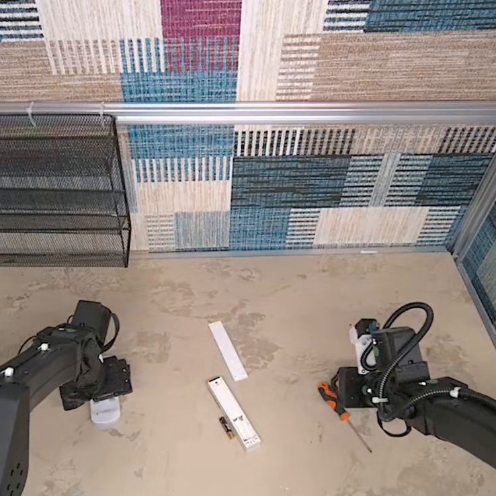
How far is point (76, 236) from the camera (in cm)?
122.0
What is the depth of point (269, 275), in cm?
120.8
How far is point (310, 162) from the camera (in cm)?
110.3
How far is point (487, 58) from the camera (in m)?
0.930
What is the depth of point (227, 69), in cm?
93.6
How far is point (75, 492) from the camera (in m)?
0.876
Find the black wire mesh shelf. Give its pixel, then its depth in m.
(24, 190), 1.129 m
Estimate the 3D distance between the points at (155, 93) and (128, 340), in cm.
49.6
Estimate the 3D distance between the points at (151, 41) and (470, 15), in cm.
54.7
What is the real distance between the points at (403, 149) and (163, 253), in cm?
59.1
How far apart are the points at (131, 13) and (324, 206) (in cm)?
60.1
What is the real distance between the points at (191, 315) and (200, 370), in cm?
14.1
